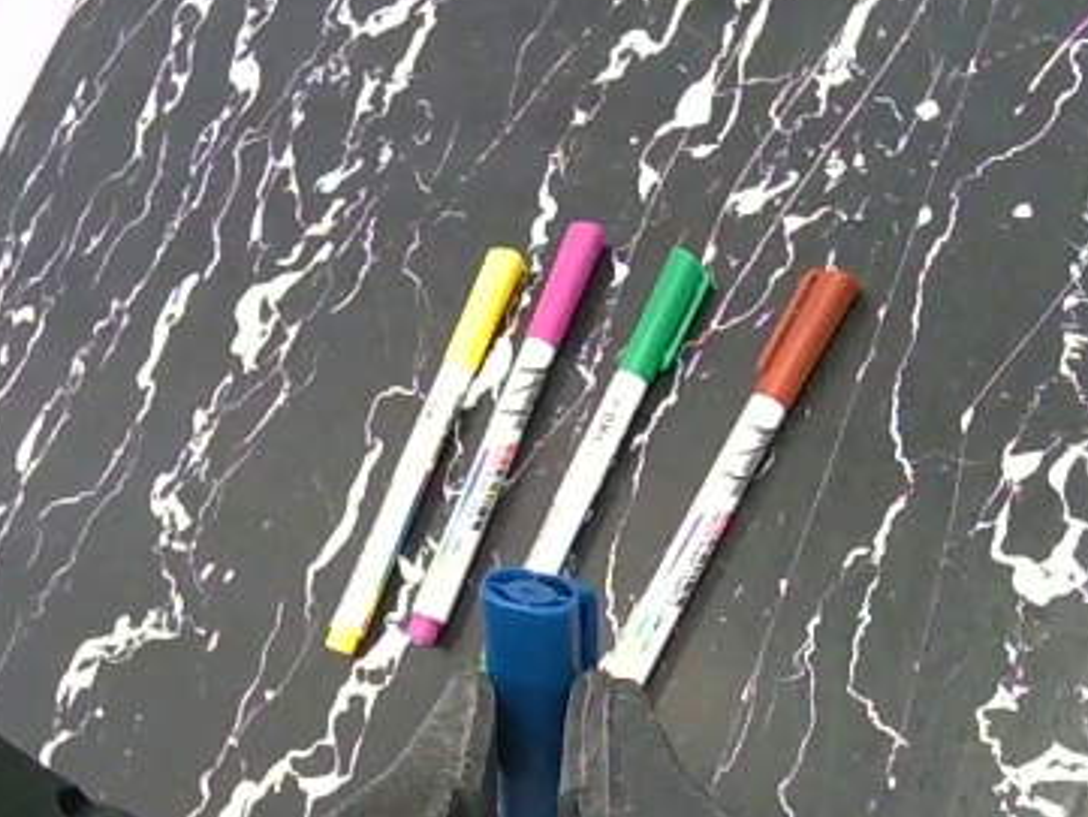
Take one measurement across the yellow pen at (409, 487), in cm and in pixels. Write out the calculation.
Physical size ~ 14.1 cm
Endpoints: (339, 652), (511, 251)
Apparent size = sqrt((511 - 339)**2 + (652 - 251)**2) = 436 px
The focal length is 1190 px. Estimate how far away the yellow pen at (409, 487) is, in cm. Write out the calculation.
Depth = focal length * physical size / apparent size = 1190 * 14.1 / 436 = 38.5 cm
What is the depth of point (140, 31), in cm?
58.4
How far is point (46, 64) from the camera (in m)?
0.62
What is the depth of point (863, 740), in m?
0.28
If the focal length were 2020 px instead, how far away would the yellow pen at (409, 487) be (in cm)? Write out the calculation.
Depth = focal length * physical size / apparent size = 2020 * 14.1 / 436 = 65.3 cm
